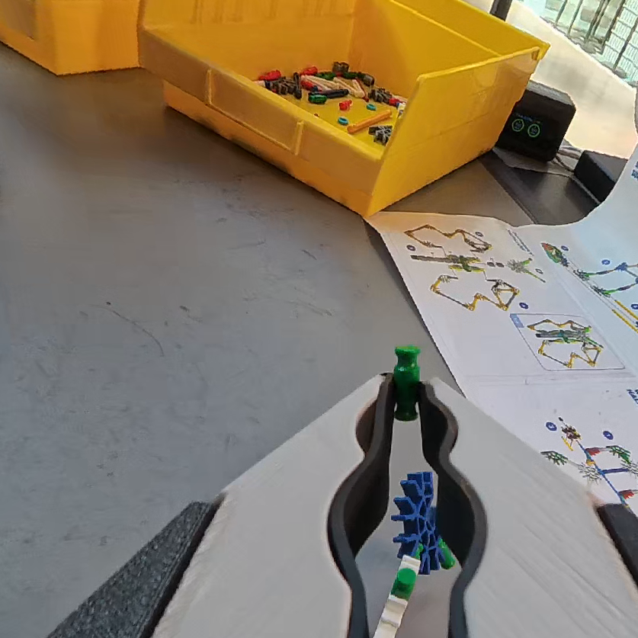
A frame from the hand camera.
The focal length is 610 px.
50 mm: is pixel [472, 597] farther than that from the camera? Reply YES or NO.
YES
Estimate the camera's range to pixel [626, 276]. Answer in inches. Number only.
18.8
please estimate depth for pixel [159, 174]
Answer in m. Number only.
0.452
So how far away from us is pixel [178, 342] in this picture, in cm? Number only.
31.9
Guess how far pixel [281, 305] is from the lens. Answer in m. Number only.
0.365
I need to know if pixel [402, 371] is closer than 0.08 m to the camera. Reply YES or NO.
NO
